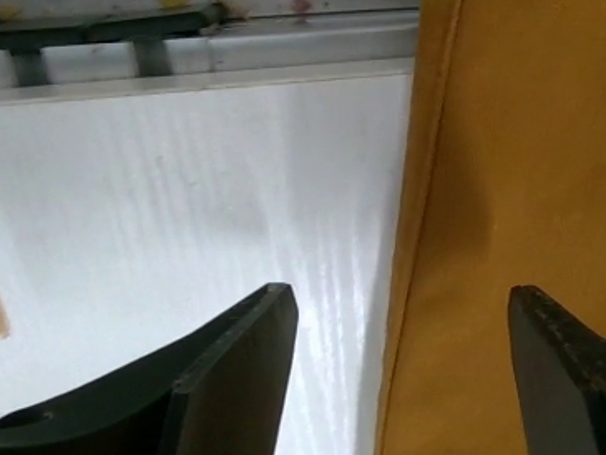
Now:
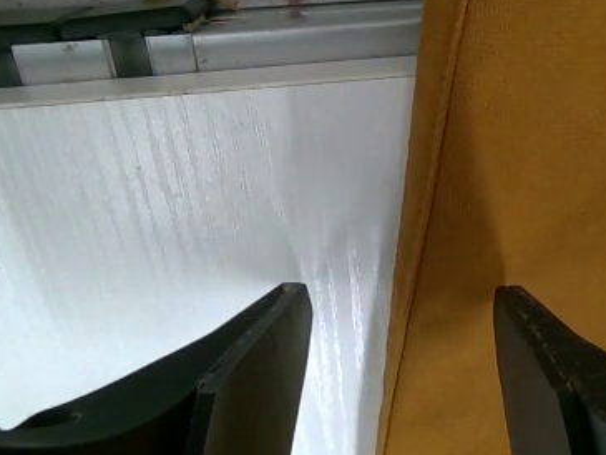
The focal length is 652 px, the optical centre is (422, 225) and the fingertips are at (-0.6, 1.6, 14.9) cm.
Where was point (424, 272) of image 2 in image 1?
[422, 254]
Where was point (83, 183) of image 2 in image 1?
[108, 173]
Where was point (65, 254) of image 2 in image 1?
[90, 240]
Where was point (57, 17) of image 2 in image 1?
[82, 22]
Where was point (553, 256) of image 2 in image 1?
[541, 240]
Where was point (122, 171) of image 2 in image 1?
[144, 162]
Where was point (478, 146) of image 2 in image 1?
[471, 137]
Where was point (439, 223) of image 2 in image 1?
[435, 208]
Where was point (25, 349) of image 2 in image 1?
[48, 332]
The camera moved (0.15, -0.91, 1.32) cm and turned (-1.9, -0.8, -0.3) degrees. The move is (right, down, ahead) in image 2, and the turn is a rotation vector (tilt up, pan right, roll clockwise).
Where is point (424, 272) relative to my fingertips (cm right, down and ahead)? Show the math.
Same point in image 1: (422, 254)
Lens distortion: small
With the camera's turn undone = (422, 254) rotated by (1.9, 0.8, 0.3) degrees = (431, 232)
Disparity in y = 232 − 272 = -40 px
Pixels from centre = 232 − 225 = 7 px
Depth = (focal length × move down − pixels from centre × move ahead) ÷ disparity = (652 × (-0.91) − 7 × 1.32) ÷ (-40) = (-593.32 − 9.24) ÷ (-40) = -602.56 ÷ (-40) = 15.1 cm
Right of the camera = (x − centre x) × depth ÷ focal length = (424 − 422) × 15.1 ÷ 652 = 0.0 cm
Down from the camera = (y − centre y) × depth ÷ focal length = (272 − 225) × 15.1 ÷ 652 = 1.1 cm
Offset = (right, down, depth) − fingertips = (0.0, 1.1, 15.1) − (-0.6, 1.6, 14.9) = (0.6, -0.5, 0.2) cm
Would the fingertips close on that exact spot? maybe
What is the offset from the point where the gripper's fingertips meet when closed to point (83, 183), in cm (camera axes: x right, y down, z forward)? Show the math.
Same point in image 1: (108, 173)
Lens distortion: small
With the camera's turn undone = (108, 173) rotated by (1.9, 0.8, 0.3) degrees = (118, 150)
Disparity in x = 118 − 83 = 35 px
Pixels from centre = 118 − 422 = -304 px
Depth = (focal length × move right − pixels from centre × move ahead) ÷ disparity = (652 × 0.15 − (-304) × 1.32) ÷ 35 = (97.8 − (-401.28)) ÷ 35 = 499.08 ÷ 35 = 14.3 cm
Right of the camera = (x − centre x) × depth ÷ focal length = (83 − 422) × 14.3 ÷ 652 = -7.4 cm
Down from the camera = (y − centre y) × depth ÷ focal length = (183 − 225) × 14.3 ÷ 652 = -0.9 cm
Offset = (right, down, depth) − fingertips = (-7.4, -0.9, 14.3) − (-0.6, 1.6, 14.9) = (-6.8, -2.5, -0.6) cm
Would the fingertips close on that exact spot? no
